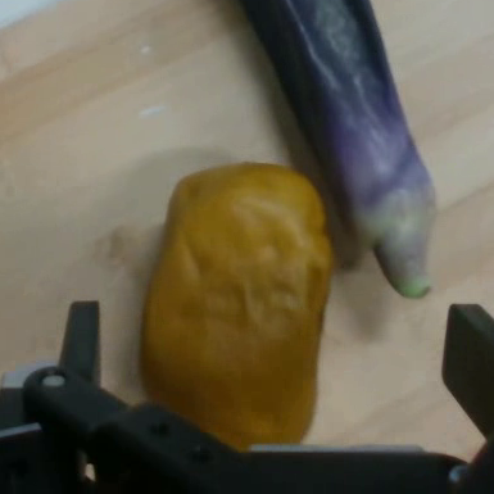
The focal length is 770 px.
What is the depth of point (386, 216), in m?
0.248
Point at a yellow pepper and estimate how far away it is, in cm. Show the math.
Pixel: (239, 285)
Edges: (149, 293), (322, 314)
Apparent span = √((322 − 149)² + (314 − 293)²) = 174 px
Physical span ≈ 5.1 cm
Depth = focal length × physical span ÷ apparent span = 770 × 5.1 ÷ 174 = 22.6 cm
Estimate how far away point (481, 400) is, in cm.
15.2
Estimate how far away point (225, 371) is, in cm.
22.2
